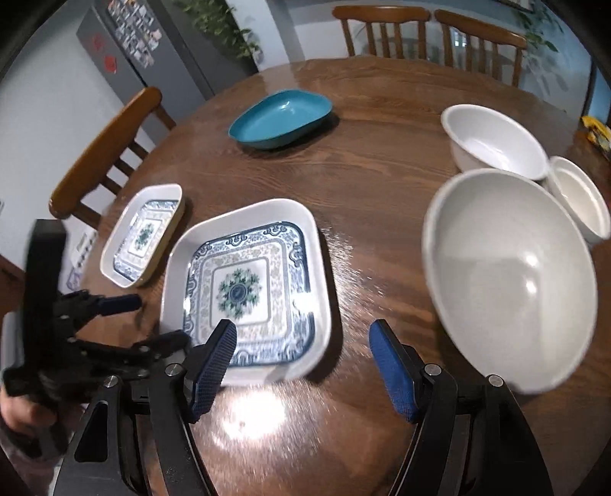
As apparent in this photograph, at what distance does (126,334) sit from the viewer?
199 millimetres

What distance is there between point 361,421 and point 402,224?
0.147 m

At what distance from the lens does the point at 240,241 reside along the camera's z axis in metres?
0.208

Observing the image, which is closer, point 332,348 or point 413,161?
point 332,348

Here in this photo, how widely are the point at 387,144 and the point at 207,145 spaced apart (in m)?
0.274

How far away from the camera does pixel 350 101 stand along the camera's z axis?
27.9 centimetres

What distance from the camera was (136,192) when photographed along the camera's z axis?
0.339 meters

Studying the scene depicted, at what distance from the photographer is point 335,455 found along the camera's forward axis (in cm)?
11.3

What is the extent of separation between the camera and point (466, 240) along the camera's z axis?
0.424 ft

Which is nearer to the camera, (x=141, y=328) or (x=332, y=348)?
(x=332, y=348)

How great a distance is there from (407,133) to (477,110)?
92mm

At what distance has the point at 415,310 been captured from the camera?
0.144 metres

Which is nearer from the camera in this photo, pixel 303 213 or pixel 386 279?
pixel 386 279

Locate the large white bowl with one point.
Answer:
[507, 274]

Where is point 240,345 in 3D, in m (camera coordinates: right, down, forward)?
(-0.047, 0.063, 0.165)

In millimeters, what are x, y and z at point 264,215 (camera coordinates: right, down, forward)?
(-35, -41, 207)

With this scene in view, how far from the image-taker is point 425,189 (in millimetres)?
183

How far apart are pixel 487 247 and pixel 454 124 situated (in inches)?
4.94
